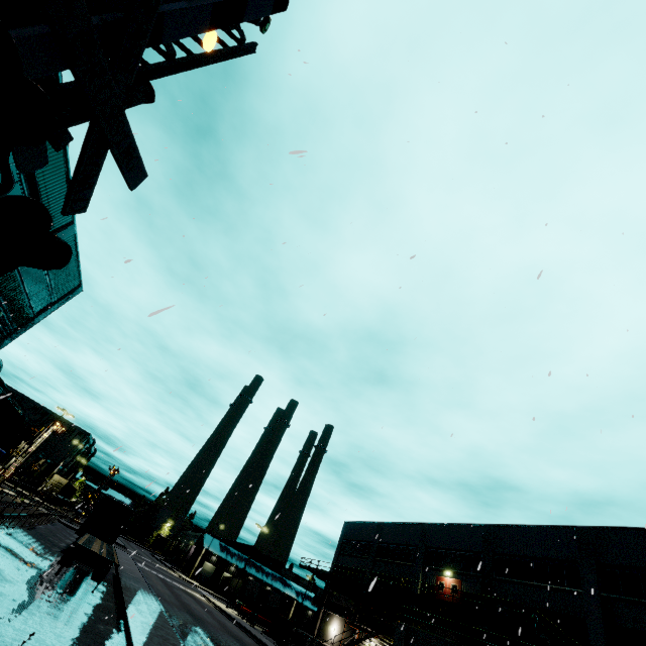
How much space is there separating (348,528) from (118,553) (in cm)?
2906

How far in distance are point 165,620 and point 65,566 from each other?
769 centimetres

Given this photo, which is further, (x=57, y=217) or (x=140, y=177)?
(x=57, y=217)

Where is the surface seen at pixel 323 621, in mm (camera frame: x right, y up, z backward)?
(62, -36735, -39781)

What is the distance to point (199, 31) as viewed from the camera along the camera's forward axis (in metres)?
3.07

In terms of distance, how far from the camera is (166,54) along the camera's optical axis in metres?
4.54

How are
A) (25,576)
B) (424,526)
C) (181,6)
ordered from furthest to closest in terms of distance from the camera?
(424,526) > (25,576) > (181,6)

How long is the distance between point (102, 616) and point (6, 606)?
5523 mm

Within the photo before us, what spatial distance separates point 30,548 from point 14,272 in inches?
639

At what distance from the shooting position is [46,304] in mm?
25875

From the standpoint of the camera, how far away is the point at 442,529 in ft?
112

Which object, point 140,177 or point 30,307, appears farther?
point 30,307

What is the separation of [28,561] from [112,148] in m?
22.0

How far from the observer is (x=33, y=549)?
1822 cm

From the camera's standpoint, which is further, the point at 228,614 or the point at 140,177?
the point at 228,614

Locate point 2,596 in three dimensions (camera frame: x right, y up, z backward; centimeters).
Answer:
(-995, -848, -1003)

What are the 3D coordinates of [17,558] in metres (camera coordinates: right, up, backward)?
(-13.37, -10.32, -14.15)

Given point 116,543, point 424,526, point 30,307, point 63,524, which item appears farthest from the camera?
point 116,543

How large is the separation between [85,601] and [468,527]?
103 feet

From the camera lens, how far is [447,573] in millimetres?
30453

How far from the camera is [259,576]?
7031 centimetres

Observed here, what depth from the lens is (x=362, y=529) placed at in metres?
44.2

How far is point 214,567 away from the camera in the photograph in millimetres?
71688
